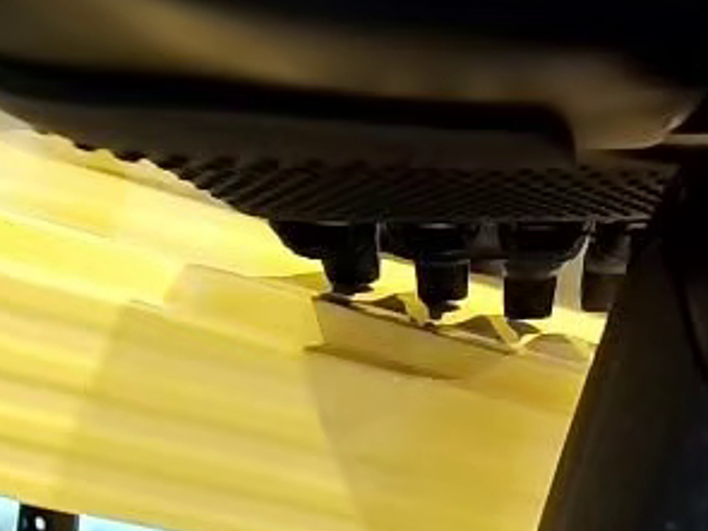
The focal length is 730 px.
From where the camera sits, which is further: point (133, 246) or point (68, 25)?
point (133, 246)

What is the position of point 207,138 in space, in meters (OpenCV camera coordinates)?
(-0.012, -0.010, 0.067)

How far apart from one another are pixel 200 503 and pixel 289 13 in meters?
0.106

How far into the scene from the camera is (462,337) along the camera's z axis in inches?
5.32

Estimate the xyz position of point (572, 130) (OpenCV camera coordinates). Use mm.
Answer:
(19, -12, 61)

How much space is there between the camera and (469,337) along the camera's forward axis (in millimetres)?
136

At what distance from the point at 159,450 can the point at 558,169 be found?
0.099 meters

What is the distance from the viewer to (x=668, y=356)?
6.0cm

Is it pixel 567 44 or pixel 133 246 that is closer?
pixel 567 44

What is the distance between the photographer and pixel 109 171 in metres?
0.200

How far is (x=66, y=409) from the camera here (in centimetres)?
14.4

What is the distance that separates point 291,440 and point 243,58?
0.089 meters

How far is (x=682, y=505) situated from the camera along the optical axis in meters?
0.058

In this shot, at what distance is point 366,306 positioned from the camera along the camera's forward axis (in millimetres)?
141

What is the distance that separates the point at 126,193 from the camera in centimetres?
18.3

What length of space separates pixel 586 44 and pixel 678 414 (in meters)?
0.031

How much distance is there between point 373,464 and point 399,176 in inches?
2.90

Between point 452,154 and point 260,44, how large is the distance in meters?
0.019

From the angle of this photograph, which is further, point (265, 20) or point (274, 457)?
point (274, 457)

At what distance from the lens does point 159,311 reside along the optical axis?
0.441 feet

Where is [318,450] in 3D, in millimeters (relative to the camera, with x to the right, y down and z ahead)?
(-7, 34, 134)
